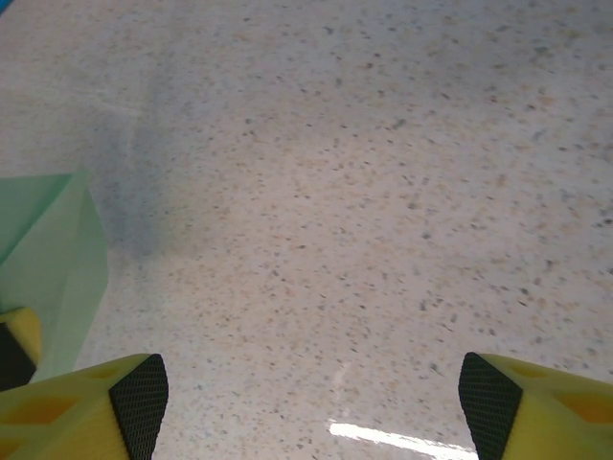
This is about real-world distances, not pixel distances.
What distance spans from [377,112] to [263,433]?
22.4 cm

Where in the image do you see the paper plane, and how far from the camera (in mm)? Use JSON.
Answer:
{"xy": [53, 260], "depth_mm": 262}

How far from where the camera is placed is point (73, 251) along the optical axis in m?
0.28

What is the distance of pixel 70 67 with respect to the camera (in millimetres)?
395

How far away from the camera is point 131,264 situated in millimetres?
343

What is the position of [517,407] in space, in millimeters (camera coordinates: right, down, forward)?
(39, 33, 69)

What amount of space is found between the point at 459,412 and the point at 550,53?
17.3 cm

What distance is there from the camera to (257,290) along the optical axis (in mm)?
259

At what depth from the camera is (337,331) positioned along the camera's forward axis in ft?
0.74

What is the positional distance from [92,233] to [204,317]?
0.12m

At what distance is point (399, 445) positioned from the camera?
205mm

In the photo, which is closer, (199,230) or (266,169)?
(266,169)

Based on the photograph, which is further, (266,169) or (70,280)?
(70,280)

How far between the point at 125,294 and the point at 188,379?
0.348 feet

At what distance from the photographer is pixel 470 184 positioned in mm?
181

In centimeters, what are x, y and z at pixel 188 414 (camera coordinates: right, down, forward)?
(-9.8, 14.8, 30.5)

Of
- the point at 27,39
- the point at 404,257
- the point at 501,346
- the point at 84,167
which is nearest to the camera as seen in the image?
the point at 501,346

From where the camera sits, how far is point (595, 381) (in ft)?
0.24
